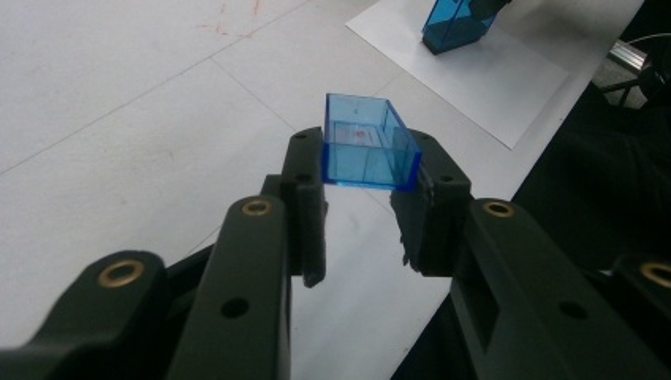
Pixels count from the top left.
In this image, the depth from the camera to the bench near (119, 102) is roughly 0.19 metres.
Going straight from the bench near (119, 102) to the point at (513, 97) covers 0.26 metres.
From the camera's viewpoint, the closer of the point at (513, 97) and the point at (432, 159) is the point at (432, 159).
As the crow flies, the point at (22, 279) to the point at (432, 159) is 0.18 metres.
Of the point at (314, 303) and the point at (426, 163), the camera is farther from the point at (314, 303).
